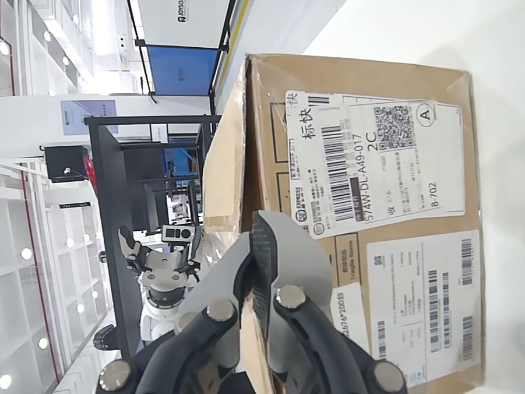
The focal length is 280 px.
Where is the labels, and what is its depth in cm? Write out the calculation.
Pixel: (373, 161)
Opposite edges: (373, 96), (377, 226)
Size in the image = √((377 - 373)² + (226 - 96)²) = 130 px
Real size ≈ 8.2 cm
Depth = focal length · real size / size in the image = 280 · 8.2 / 130 = 17.7 cm
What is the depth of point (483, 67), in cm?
18.1
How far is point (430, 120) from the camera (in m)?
0.186
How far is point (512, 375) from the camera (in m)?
0.191
